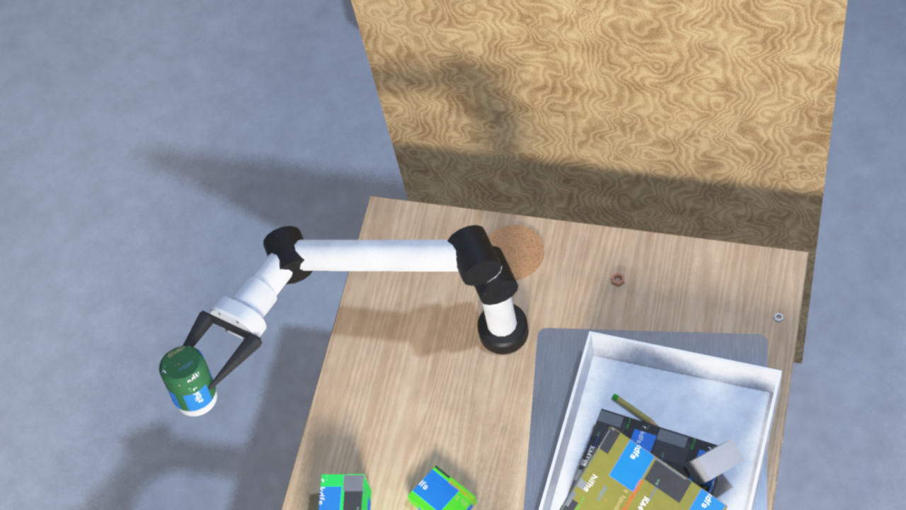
| viewer distance to the nut at column 618, row 282 | 9ft |
| the coaster at column 519, row 248/the jar at column 187, row 380 farther from lens | the coaster |
| farther item, the box at column 441, row 493 vs point column 153, row 56 | point column 153, row 56 |
